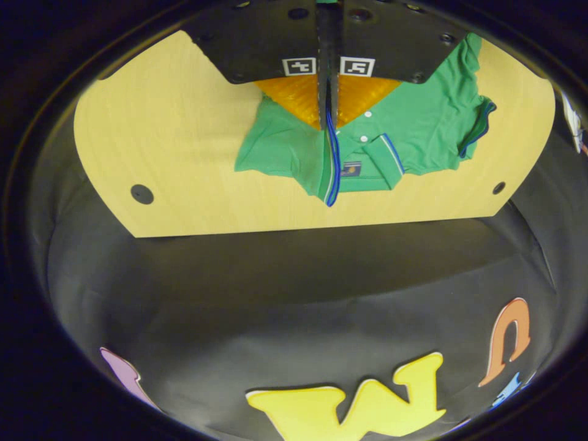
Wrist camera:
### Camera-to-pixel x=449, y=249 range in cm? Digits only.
34.3

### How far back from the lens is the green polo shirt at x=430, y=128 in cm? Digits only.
21.2

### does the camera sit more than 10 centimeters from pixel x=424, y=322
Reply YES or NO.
YES.

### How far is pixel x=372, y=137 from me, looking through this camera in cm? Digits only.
23.8

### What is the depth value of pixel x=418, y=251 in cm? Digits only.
35.1

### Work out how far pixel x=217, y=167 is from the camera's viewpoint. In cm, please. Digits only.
28.0

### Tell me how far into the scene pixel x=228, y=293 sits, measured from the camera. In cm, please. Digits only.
30.2

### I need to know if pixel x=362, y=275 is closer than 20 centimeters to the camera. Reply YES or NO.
NO.

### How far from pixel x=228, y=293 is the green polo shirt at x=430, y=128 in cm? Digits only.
44.6

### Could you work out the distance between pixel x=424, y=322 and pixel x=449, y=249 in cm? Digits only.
21.2

